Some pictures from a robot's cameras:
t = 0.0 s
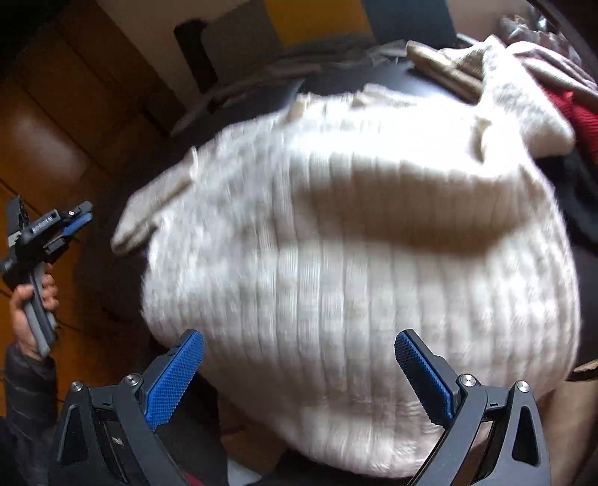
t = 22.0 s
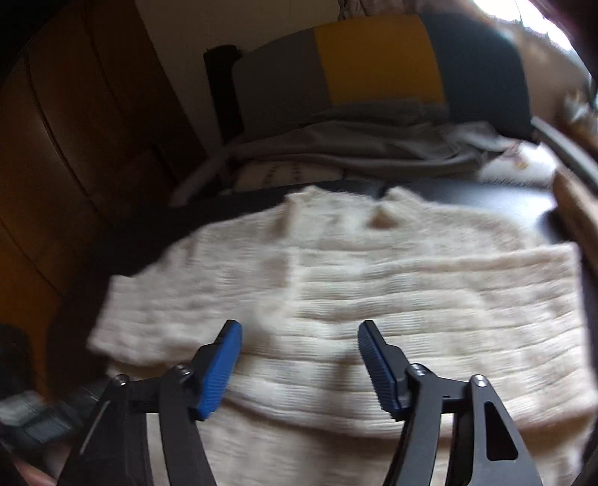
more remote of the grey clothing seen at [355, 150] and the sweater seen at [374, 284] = grey clothing
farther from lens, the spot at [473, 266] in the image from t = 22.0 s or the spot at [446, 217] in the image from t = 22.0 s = spot at [446, 217] in the image from t = 22.0 s
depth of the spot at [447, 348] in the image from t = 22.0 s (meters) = 0.11
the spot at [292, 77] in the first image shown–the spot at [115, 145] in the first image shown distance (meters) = 0.96
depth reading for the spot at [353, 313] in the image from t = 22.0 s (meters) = 0.15
